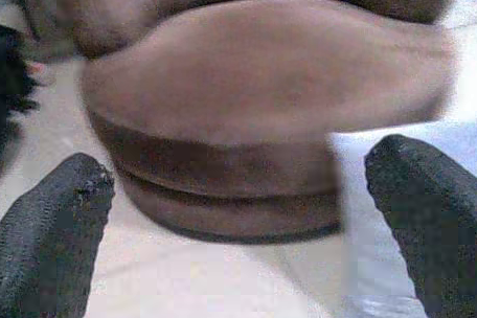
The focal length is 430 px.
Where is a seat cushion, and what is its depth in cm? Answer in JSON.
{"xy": [222, 105], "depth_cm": 74.0}
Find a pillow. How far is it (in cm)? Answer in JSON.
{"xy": [380, 300], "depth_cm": 74.4}
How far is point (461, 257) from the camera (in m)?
0.071
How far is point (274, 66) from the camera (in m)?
0.778
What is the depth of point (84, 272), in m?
0.086
